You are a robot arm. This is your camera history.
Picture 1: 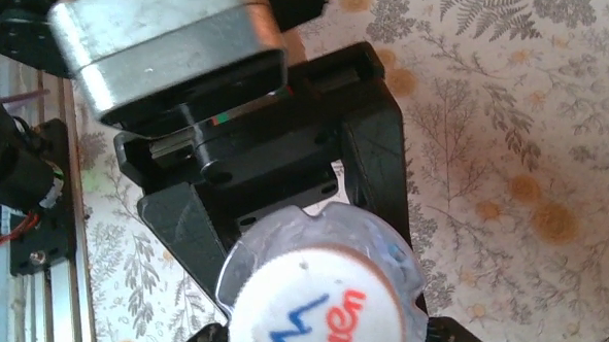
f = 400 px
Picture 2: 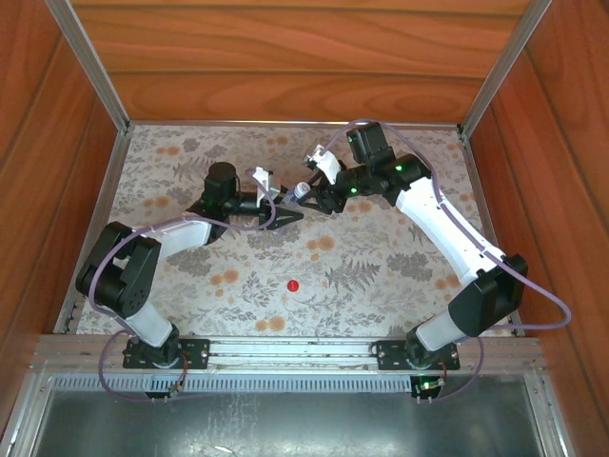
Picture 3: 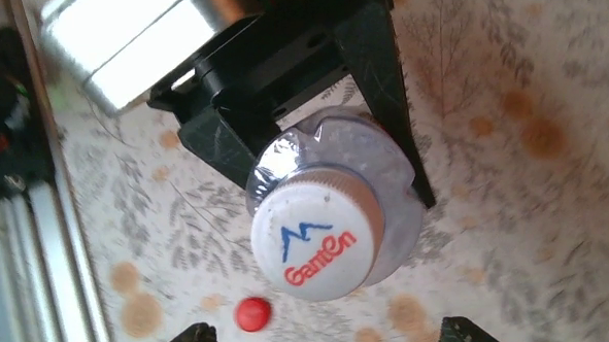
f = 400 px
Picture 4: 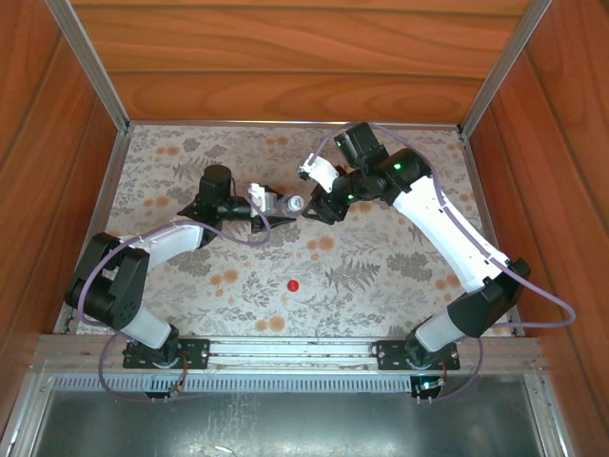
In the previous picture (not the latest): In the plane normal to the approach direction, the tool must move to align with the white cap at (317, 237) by 3 mm left and 23 mm up.
